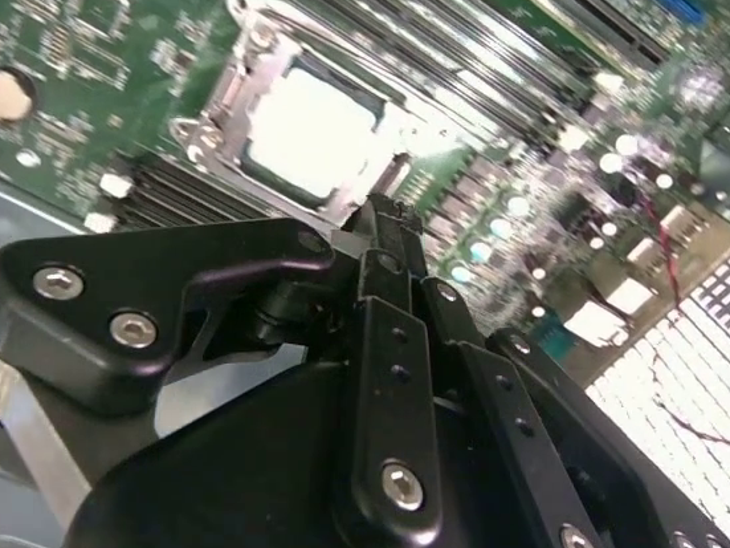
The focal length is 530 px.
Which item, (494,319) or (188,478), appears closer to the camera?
(188,478)

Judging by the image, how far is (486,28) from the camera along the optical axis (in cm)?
19.6

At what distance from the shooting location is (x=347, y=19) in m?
0.194

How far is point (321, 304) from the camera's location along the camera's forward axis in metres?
0.111

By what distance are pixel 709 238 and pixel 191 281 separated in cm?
22.1

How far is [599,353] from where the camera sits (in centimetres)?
24.8

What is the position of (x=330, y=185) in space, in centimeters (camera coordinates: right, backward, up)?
(-1.5, -22.2, 3.8)

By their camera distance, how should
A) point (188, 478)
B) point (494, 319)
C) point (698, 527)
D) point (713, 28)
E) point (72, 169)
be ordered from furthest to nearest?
1. point (494, 319)
2. point (72, 169)
3. point (713, 28)
4. point (698, 527)
5. point (188, 478)

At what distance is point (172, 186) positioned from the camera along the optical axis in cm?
22.6

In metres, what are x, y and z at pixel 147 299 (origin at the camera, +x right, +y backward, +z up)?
(-0.031, -0.074, -0.004)

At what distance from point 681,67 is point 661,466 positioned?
0.154 m

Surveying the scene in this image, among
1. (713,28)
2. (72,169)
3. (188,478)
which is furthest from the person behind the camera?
(72,169)

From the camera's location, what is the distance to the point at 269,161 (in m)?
0.216

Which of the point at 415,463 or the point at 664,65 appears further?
the point at 664,65

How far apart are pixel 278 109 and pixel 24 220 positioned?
122 millimetres

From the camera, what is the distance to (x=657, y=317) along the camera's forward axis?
22.7 cm

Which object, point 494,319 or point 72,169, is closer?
point 72,169

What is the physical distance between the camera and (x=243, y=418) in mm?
70

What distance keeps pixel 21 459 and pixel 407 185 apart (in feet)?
0.602

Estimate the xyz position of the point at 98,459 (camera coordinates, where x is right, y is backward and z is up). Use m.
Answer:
(-0.032, -0.062, -0.022)

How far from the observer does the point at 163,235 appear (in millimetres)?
88

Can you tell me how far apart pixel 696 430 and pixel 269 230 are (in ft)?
0.578

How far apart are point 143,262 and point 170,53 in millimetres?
152
